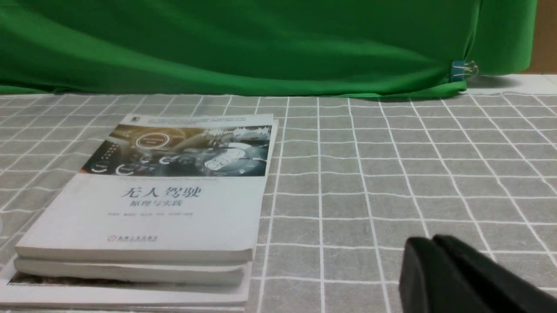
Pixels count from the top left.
distance from camera to the point at 440,275 (centimetres):
9.0
the point at 462,223 distance from viewpoint (centimetres):
37.1
depth reading for the point at 149,114 (centimetres):
60.0
camera range to the point at 454,97 (centimetres):
62.0
the point at 179,119 distance from viewpoint (centimetres):
50.7
the point at 187,169 depth (from camera) (centimetres):
40.8
the point at 13,54 camera depth (centimetres):
64.5
